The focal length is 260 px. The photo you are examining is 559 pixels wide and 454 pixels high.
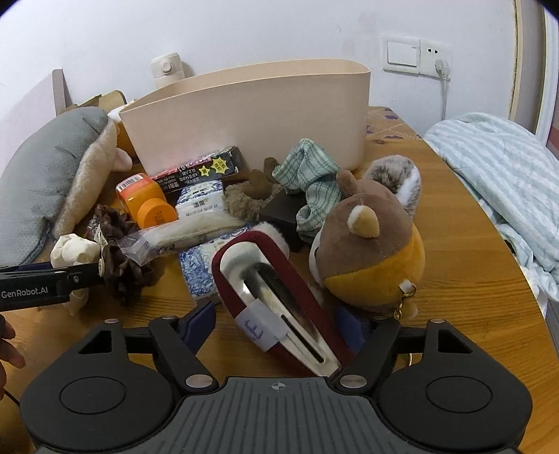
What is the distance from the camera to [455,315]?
147mm

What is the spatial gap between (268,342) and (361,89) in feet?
0.750

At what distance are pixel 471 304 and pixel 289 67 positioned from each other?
400mm

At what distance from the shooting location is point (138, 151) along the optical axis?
27.0 cm

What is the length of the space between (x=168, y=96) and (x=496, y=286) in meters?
0.488

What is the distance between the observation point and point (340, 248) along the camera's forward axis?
4.95 inches

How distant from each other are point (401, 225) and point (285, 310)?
7.3cm

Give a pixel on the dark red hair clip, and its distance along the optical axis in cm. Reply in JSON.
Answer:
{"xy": [280, 307], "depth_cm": 13.4}

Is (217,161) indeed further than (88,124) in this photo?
No

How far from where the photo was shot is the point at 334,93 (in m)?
0.206

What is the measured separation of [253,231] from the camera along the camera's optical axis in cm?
14.6

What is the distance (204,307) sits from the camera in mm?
113

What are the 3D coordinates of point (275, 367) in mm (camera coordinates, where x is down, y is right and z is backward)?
(73, -1, -144)

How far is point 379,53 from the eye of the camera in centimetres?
40.5

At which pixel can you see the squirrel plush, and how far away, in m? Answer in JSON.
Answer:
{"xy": [370, 248], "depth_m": 0.115}

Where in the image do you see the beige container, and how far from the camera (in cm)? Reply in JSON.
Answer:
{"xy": [245, 115], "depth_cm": 22.6}

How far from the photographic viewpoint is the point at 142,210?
0.216 meters

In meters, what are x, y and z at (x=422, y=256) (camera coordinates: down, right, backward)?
(0.006, 0.077, -0.124)

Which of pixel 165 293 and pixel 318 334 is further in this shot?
pixel 165 293

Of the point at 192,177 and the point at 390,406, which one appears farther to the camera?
the point at 192,177
